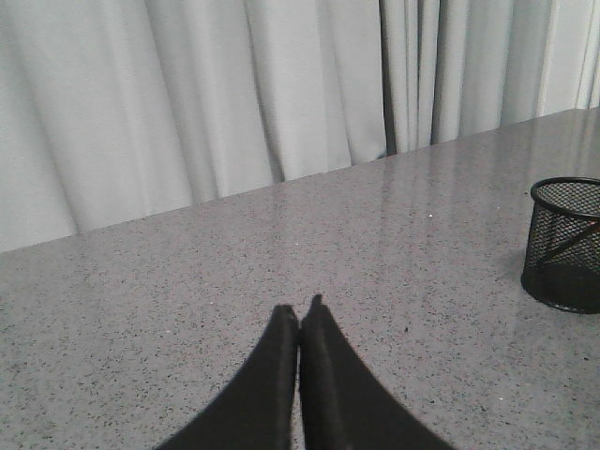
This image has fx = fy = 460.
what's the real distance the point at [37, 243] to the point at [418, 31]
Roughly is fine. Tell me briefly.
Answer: 0.68m
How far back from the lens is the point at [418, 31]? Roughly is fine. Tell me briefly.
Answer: Maybe 0.82m.
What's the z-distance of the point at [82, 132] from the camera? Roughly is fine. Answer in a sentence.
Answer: That's 0.60m.
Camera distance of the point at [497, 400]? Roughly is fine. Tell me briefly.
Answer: 0.33m or so.
